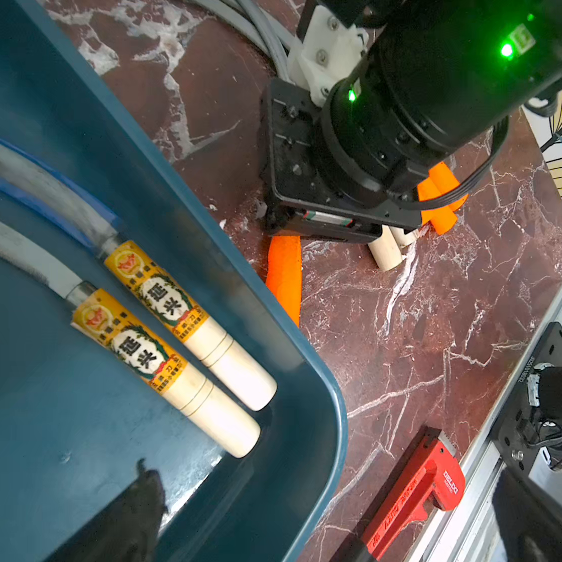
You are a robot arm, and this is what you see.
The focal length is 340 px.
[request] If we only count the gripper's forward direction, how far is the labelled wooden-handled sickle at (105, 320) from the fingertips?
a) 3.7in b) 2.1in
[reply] a
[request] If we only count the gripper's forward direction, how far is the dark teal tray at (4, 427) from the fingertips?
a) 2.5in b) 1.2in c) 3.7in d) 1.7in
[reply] a
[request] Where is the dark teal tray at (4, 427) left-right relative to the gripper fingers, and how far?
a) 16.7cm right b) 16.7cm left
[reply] b
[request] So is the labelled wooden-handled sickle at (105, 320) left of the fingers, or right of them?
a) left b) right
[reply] a
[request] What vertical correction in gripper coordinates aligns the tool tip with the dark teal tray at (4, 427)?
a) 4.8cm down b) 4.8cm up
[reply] a
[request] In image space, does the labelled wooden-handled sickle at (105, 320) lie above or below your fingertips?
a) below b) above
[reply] b
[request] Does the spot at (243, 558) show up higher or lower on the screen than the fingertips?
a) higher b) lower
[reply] b
